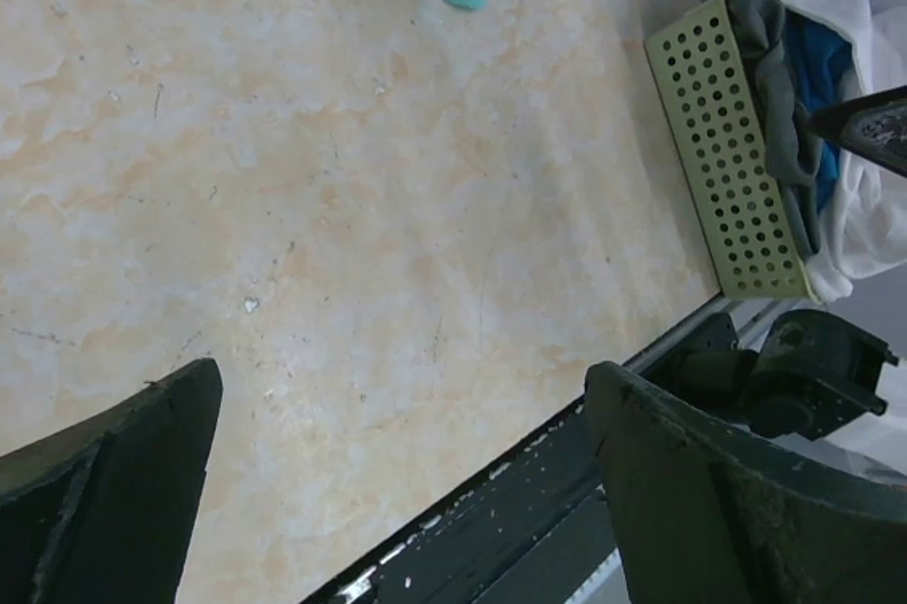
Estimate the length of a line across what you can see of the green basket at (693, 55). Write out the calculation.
Real size ≈ 27.1 cm
Opposite edges: (685, 16), (764, 297)
Size in the image = sqrt((764 - 685)^2 + (297 - 16)^2) = 292 px
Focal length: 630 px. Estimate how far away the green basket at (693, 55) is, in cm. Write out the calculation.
Distance = focal length * real size / size in the image = 630 * 27.1 / 292 = 58.5 cm
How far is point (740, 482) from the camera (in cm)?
8.3
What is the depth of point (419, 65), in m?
0.440
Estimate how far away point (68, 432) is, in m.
0.100
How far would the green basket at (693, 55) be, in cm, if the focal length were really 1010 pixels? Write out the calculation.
Distance = focal length * real size / size in the image = 1010 * 27.1 / 292 = 93.7 cm
